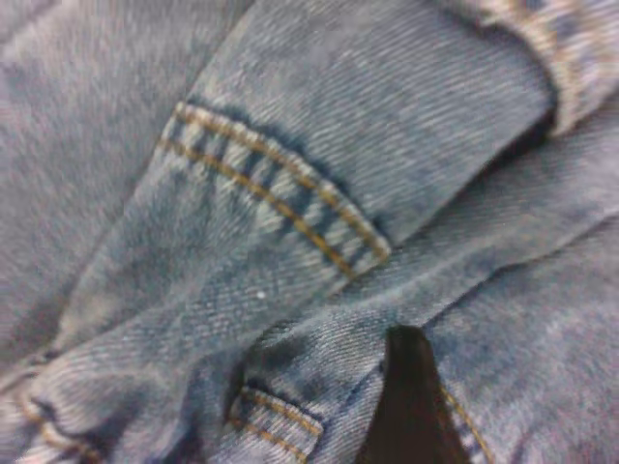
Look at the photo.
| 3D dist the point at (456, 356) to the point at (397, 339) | 0.8 inches |
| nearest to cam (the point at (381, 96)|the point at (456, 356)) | the point at (381, 96) |
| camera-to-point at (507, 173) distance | 4.5 inches |
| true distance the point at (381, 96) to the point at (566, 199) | 1.7 inches |
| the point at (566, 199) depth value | 4.5 inches |
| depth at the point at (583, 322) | 5.1 inches |
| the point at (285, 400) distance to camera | 5.0 inches |
